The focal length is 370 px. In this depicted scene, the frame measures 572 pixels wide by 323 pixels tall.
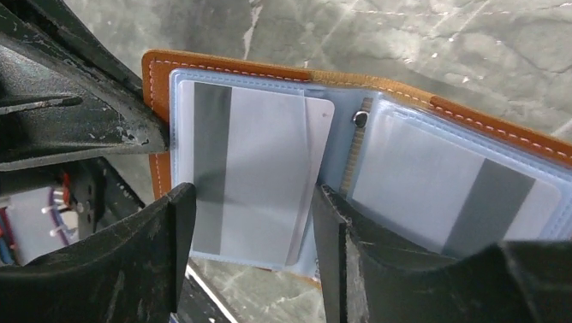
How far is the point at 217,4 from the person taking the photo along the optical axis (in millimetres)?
188

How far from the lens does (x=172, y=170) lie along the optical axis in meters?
0.14

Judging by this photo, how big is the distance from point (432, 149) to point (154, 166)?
103 mm

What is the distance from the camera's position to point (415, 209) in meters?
0.12

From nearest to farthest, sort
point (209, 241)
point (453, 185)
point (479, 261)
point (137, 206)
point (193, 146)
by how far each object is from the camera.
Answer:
point (479, 261) < point (453, 185) < point (193, 146) < point (209, 241) < point (137, 206)

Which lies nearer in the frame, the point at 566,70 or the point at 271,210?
the point at 566,70

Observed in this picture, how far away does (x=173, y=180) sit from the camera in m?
0.15

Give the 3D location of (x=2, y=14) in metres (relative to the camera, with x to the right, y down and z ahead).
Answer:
(-0.097, -0.050, 0.119)

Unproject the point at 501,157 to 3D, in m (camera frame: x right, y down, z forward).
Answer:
(0.059, -0.001, 0.104)

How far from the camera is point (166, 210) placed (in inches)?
4.45

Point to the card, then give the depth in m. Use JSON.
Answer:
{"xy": [258, 139], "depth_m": 0.132}

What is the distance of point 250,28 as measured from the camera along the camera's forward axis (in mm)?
176

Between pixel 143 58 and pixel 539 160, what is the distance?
124 mm

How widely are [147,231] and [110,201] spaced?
268 mm

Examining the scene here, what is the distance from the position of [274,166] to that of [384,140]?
1.57 inches

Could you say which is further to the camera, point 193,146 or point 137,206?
point 137,206

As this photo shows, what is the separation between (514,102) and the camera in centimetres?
11.3

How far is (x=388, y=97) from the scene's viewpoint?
120mm
